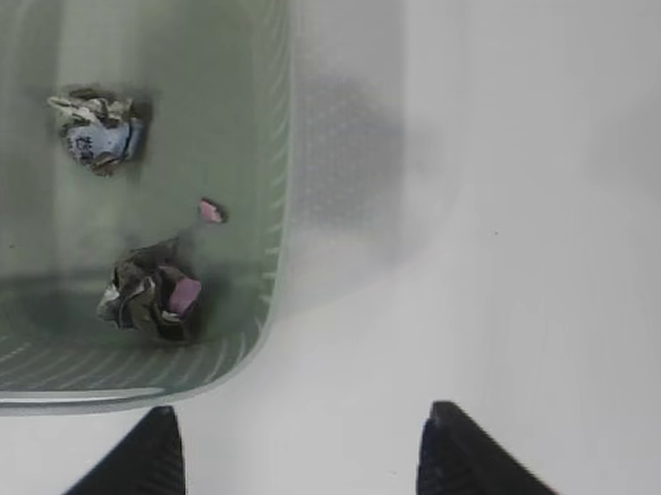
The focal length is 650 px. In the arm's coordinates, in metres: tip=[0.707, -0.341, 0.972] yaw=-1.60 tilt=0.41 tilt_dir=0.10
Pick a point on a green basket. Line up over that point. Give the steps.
Green basket: at (262, 167)
Where the gripper would land: (311, 332)
Gap right in the picture ≈ -0.022 m
Gap up in the picture ≈ 0.076 m
Picture right, in the arm's axes = (cos(yaw), sin(yaw)) = (cos(-1.60), sin(-1.60)) = (-0.029, -1.000)
Picture up, in the arm's axes = (-sin(yaw), cos(yaw)) = (1.000, -0.029)
Move = gap right × picture right + gap up × picture up = -0.022 × (-0.029, -1.000) + 0.076 × (1.000, -0.029) = (0.077, 0.020) m
Target = tip + move = (0.707, -0.341) + (0.077, 0.020) = (0.784, -0.321) m
Length of the move = √(0.077² + 0.020²) = 0.080 m
Lined up before the move (within 0.02 m)? 0.080 ≥ 0.02, so no
